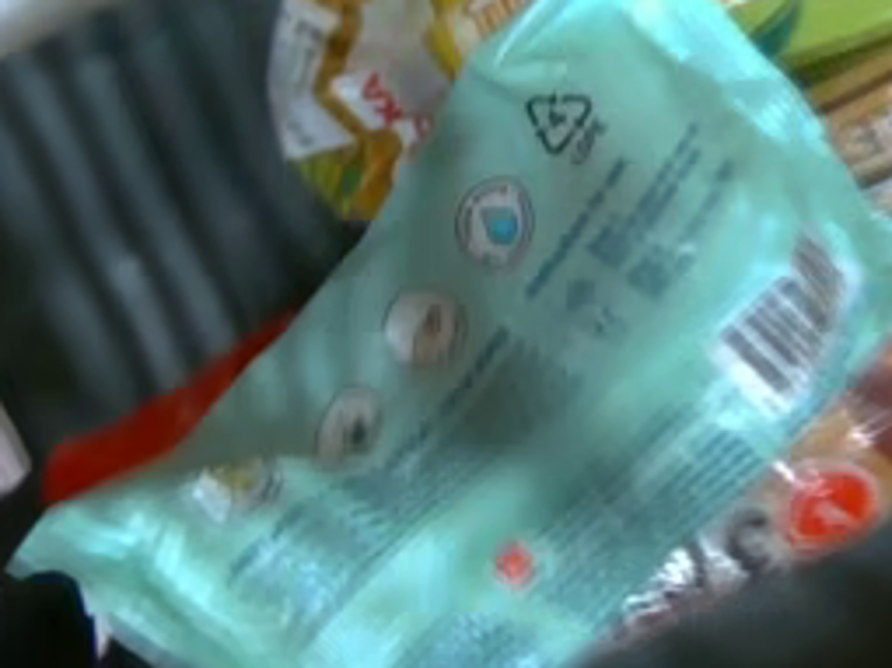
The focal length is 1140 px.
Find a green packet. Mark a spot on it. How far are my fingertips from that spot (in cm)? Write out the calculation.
Where the fingertips would meet: pixel (559, 639), depth ≈ 9.5 cm
Green packet: pixel (624, 285), depth ≈ 16.3 cm
Forward = object depth - fingertip depth = 16.3 - 9.5 = 6.8 cm
Right of the fingertips ≈ 0.9 cm
Down from the fingertips ≈ -2.7 cm
Straight-line distance = √(forward² + right² + down²) = √(6.8² + 0.9² + (-2.7)²) = 7.4 cm
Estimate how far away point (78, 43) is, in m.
0.217
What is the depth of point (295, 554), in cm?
17.1
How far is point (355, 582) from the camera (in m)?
0.174
